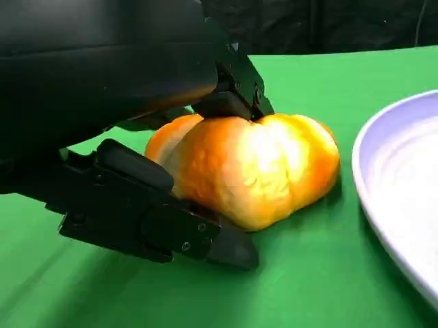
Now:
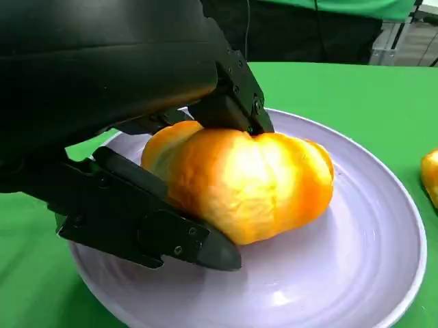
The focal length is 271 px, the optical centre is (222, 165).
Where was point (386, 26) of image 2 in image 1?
out of view
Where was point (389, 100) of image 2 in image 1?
out of view
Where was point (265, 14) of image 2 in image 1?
out of view
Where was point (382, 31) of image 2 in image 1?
out of view
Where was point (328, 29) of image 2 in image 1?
out of view
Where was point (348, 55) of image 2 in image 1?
out of view
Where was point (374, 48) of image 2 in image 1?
out of view
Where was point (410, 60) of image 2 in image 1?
out of view
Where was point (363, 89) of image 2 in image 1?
out of view
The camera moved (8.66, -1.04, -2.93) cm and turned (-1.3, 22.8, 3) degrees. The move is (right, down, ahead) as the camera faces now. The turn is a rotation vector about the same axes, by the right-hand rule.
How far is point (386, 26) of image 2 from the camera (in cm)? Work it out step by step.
Same point in image 1: out of view, so can't triangulate
Estimated depth ~ 72.0 cm
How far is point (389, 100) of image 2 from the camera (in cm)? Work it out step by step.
Same point in image 1: out of view, so can't triangulate
Estimated depth ~ 33.3 cm
